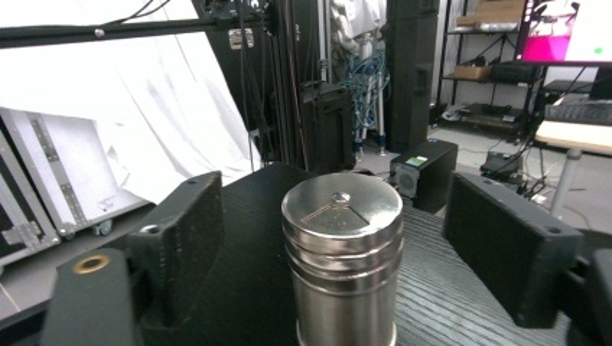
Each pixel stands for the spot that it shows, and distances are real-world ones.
* **direct distance point (332, 124)–point (22, 261):** 1.8 m
* **depth of point (469, 41):** 2.7 m
* **shiny metal canister visible:** yes
